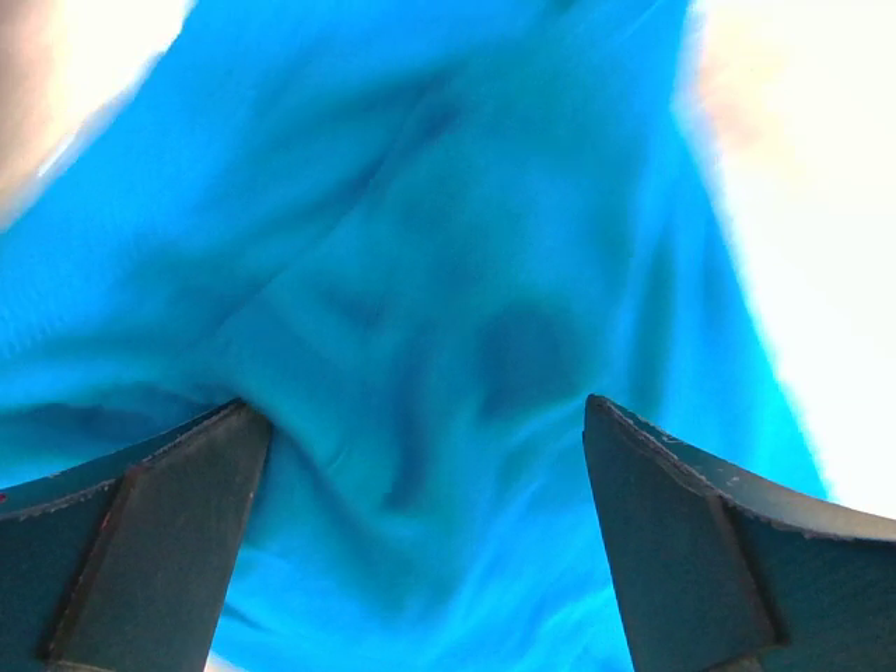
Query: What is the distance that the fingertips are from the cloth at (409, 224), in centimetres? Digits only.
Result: 4.8
